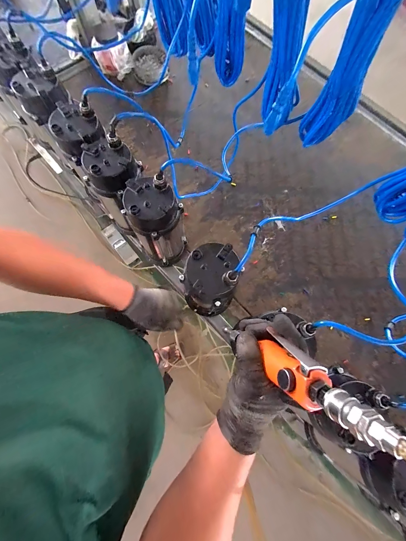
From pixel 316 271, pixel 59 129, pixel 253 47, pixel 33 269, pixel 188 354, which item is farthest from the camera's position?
pixel 188 354

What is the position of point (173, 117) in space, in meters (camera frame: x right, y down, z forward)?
(-0.116, -0.609, 0.885)

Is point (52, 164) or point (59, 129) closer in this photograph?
point (59, 129)

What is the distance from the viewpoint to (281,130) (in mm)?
809

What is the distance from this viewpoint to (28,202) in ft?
5.728

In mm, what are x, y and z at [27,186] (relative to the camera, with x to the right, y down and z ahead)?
(-1357, -649, 1725)

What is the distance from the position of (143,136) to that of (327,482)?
2.102 metres

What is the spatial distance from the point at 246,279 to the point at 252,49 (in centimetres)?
109.9

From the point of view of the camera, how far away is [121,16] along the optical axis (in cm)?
96.7

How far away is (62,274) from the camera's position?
380 mm

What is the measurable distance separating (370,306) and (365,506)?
124.4 centimetres

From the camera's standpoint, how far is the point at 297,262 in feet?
2.460

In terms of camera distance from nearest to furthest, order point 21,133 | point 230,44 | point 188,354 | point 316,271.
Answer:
point 230,44 → point 316,271 → point 188,354 → point 21,133

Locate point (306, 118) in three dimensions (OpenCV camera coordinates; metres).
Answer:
(0.203, -0.297, 0.436)

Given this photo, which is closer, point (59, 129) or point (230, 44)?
point (230, 44)

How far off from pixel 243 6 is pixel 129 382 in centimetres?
66.8

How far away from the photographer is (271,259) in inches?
28.82

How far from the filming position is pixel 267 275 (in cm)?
71.9

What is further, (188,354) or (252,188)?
(188,354)

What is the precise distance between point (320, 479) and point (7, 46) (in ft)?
7.856

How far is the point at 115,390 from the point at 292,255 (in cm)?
65.0

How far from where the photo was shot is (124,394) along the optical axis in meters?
0.321

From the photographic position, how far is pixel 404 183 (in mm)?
393
